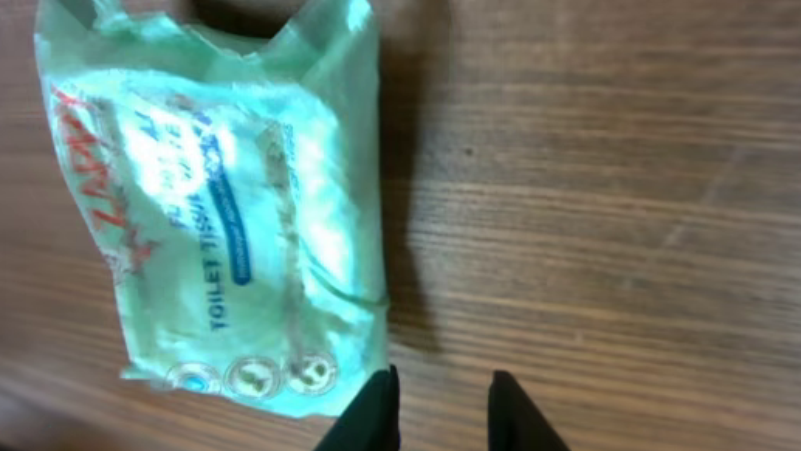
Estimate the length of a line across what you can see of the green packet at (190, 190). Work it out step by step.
Real size ~ 7.4 cm
Edges: (74, 195), (377, 184)
Apparent size = sqrt((377 - 74)**2 + (195 - 184)**2) = 303 px
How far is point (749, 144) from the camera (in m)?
0.101
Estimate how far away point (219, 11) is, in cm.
12.7
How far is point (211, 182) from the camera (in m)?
0.115
